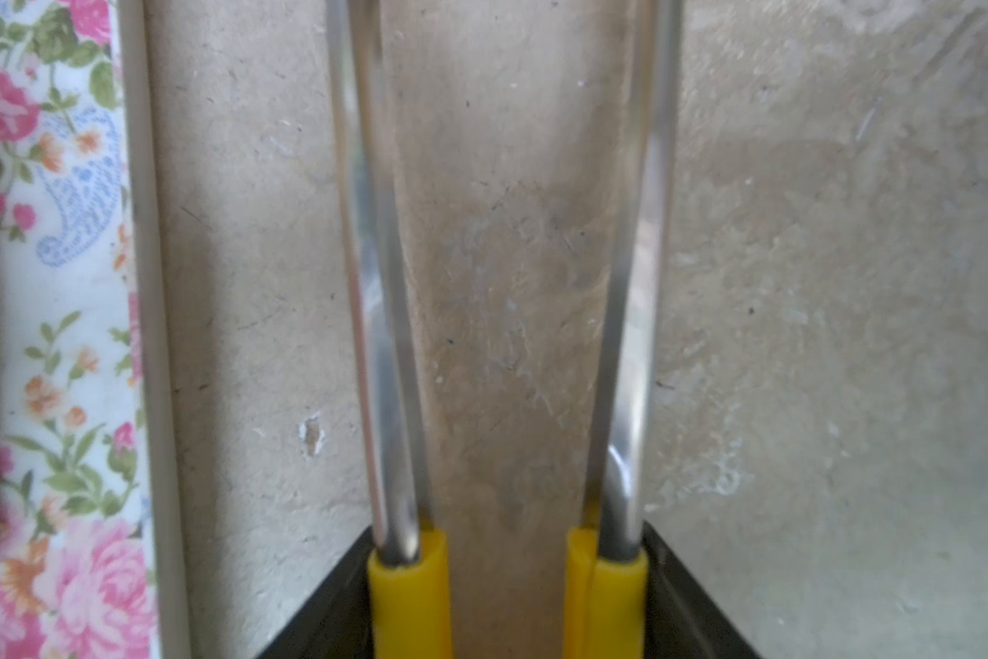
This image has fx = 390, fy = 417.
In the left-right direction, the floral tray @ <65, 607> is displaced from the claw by 11 centimetres left.
